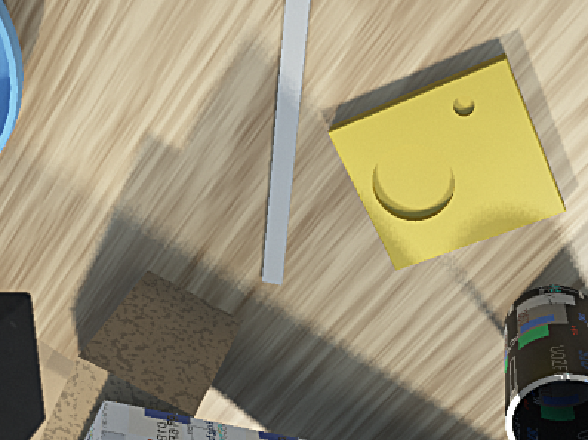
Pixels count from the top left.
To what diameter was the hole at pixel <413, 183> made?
1.5 inches
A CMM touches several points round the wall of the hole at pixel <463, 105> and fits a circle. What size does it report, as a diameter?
0.4 inches
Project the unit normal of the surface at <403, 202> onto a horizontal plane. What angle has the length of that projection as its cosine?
90°
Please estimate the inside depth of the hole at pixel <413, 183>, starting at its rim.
0.2 inches
